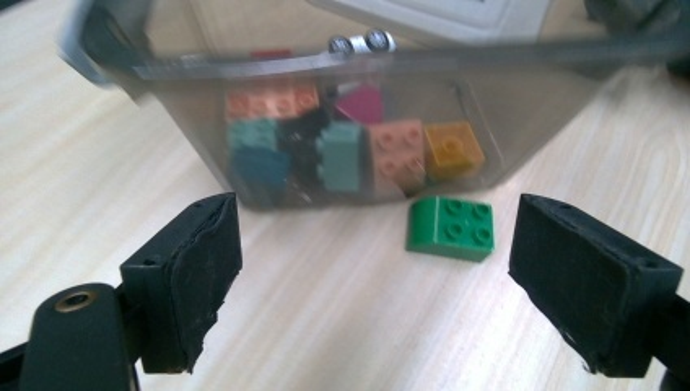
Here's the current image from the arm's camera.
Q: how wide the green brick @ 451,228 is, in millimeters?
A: 34 millimeters
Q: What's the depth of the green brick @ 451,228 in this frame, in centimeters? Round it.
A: 21 centimeters
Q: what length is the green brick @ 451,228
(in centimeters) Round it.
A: 5 centimeters
